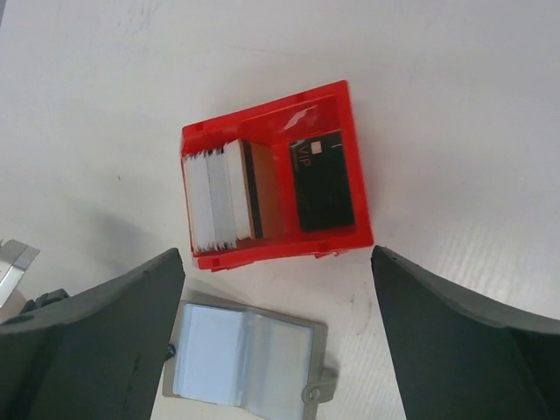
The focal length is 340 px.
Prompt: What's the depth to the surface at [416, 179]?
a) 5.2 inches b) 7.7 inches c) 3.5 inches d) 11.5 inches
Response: d) 11.5 inches

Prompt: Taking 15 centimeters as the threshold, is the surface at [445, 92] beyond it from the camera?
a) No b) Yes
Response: b) Yes

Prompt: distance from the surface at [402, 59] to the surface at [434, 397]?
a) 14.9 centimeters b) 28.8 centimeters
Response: b) 28.8 centimeters

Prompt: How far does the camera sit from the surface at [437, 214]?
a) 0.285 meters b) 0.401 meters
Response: a) 0.285 meters

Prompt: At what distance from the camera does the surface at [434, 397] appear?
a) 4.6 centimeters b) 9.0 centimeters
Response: b) 9.0 centimeters

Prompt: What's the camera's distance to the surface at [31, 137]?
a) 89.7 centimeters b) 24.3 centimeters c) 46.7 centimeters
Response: c) 46.7 centimeters

